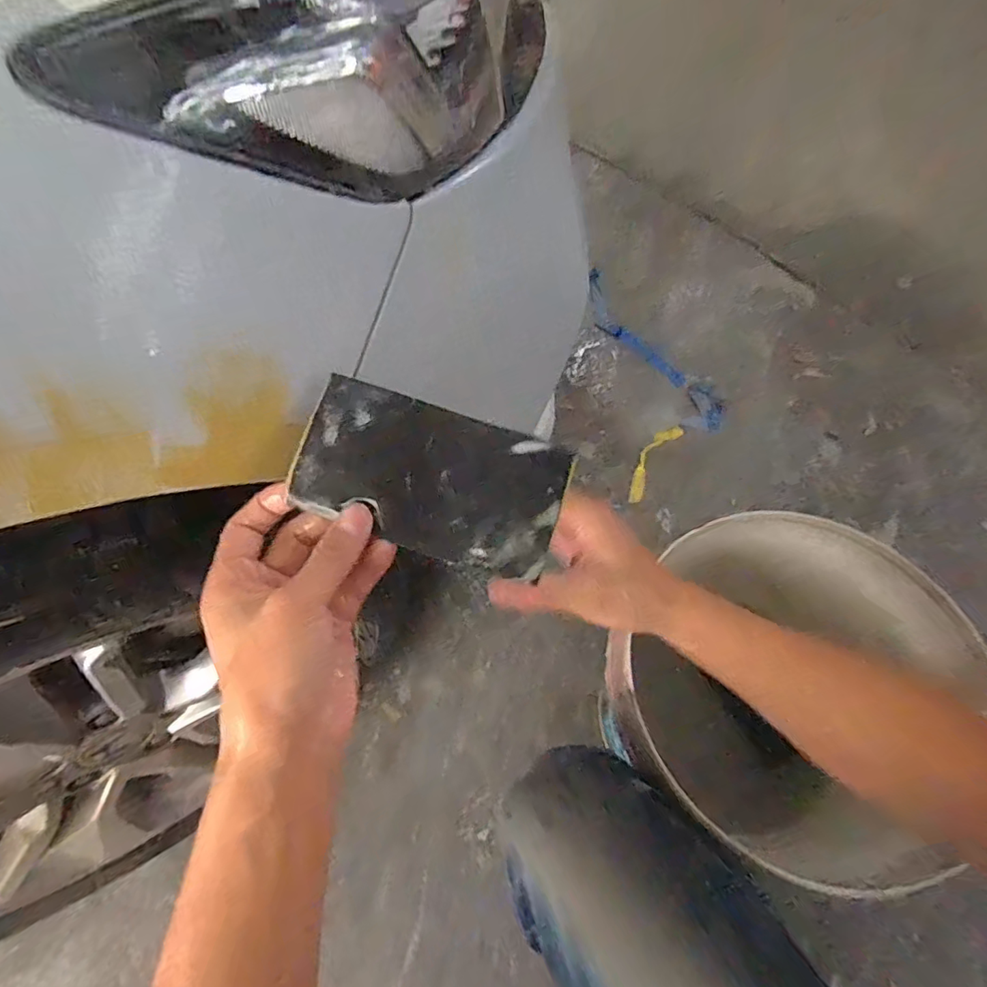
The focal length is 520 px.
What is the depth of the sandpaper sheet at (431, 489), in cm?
27.1
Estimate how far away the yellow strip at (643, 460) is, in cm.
96.9
